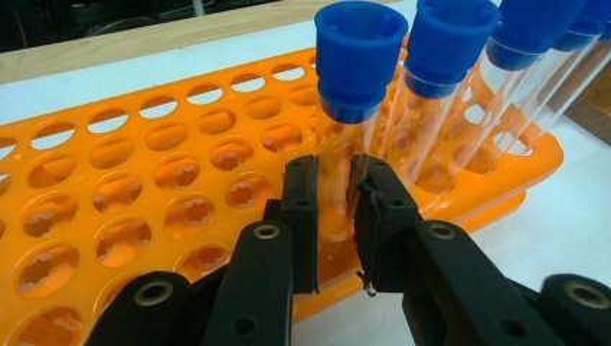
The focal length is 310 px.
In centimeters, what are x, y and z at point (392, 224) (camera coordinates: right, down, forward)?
(2.0, 1.2, 7.4)

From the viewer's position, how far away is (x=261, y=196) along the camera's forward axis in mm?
121

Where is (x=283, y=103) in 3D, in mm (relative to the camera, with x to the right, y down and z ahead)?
(-11, -34, 152)

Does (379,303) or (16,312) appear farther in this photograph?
(379,303)

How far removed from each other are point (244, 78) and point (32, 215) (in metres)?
0.109

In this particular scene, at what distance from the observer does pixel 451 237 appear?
69mm

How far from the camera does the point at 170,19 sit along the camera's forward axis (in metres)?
1.636

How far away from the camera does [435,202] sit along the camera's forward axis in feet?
0.379

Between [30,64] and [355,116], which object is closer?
[355,116]

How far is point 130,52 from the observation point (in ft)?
0.994

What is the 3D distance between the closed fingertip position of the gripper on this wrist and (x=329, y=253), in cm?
2.6

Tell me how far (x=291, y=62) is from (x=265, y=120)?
0.049 m

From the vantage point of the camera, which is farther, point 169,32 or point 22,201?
point 169,32

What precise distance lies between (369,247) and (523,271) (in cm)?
11.6

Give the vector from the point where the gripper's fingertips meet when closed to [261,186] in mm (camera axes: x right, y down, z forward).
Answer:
(-27, -2, 10)

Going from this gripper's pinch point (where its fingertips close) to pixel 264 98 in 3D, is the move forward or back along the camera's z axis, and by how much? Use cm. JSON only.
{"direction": "forward", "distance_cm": 4.1}

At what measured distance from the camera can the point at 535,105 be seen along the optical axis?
0.103 m

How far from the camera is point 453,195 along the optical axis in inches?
4.64

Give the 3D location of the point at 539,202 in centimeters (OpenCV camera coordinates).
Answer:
(13.2, 1.6, 17.5)

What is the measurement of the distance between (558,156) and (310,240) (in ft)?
0.402

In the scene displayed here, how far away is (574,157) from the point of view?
0.196 m

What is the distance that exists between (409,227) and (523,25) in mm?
52

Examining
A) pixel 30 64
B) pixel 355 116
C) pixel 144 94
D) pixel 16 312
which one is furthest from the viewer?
pixel 30 64

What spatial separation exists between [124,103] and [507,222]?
205 millimetres

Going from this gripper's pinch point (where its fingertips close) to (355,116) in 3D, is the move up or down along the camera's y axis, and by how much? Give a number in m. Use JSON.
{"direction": "up", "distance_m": 0.019}

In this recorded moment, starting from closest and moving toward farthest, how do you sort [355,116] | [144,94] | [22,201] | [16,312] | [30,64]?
[355,116], [16,312], [22,201], [144,94], [30,64]

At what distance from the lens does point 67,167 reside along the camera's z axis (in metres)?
0.130
